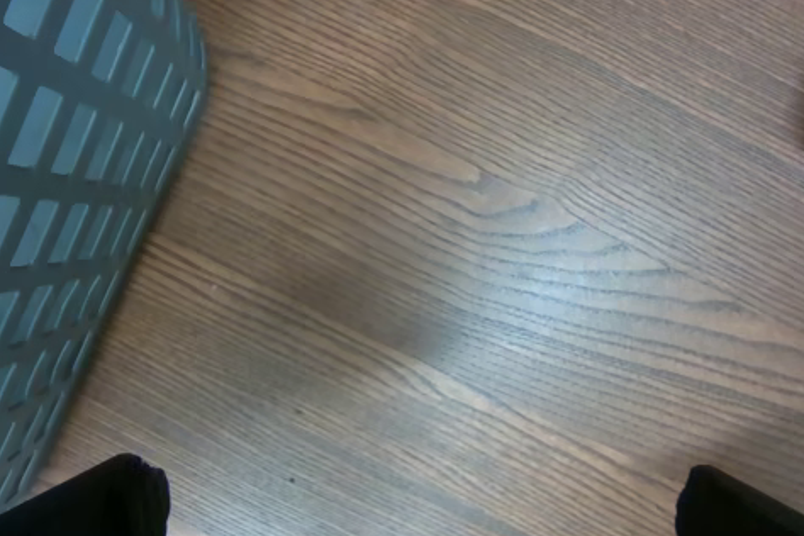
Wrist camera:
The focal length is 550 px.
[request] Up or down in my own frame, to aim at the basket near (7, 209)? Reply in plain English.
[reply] That's a move up.
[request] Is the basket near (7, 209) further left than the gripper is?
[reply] yes
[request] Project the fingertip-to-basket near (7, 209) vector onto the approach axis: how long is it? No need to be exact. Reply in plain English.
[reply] Around 10 centimeters to go.
